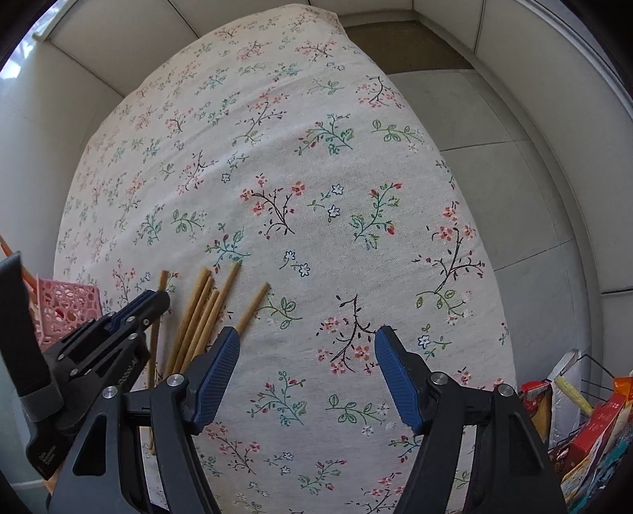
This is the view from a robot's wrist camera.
distance camera to point (503, 153) ... 17.7 in
which farther point (220, 253) or point (160, 88) ... point (160, 88)
closest between point (232, 329) and point (487, 330) ... point (232, 329)
camera-to-point (509, 272) distance ... 16.2 in
point (263, 460) z-depth ... 6.0 in
true distance point (232, 329) to point (487, 330) ... 6.6 in
